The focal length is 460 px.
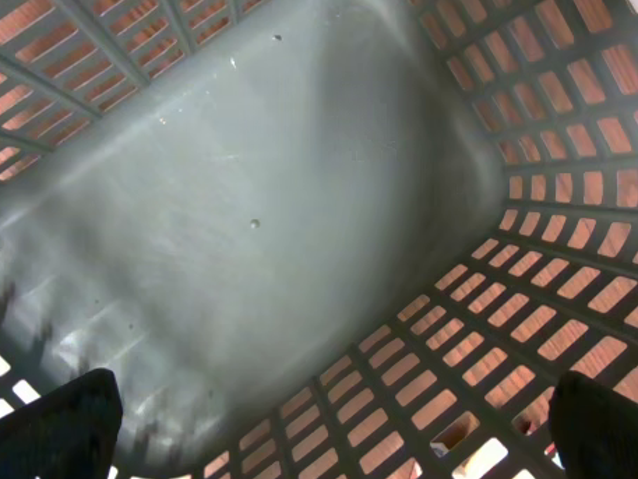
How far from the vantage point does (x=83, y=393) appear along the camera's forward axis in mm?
87

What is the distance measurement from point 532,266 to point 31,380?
0.35 metres

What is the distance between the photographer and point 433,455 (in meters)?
0.22

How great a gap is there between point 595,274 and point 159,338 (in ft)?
0.97

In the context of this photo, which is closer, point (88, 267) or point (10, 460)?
point (10, 460)

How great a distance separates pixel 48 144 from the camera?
29.1 cm

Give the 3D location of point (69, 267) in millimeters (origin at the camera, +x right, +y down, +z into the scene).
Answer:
(-176, 20, 323)

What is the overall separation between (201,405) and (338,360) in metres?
0.11

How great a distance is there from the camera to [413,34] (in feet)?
1.10

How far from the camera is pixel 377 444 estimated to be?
0.25 m

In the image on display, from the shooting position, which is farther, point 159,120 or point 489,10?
point 159,120

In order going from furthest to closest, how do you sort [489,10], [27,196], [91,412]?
[27,196]
[489,10]
[91,412]

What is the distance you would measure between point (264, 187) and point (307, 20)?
125mm

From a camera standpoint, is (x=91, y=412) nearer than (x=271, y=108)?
Yes

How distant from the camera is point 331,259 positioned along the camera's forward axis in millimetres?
352

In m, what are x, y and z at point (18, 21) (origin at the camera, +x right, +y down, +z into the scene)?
(-0.118, -0.086, 0.179)

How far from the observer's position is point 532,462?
190 mm

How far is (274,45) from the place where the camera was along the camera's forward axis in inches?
12.76

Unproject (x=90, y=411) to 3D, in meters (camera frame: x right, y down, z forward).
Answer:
(-0.044, 0.033, 0.089)

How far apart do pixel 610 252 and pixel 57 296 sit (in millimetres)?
363

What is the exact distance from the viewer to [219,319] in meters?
0.34

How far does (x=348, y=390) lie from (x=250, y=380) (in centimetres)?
8.3

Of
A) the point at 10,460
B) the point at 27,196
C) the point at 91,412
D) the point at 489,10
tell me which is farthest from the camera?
the point at 27,196
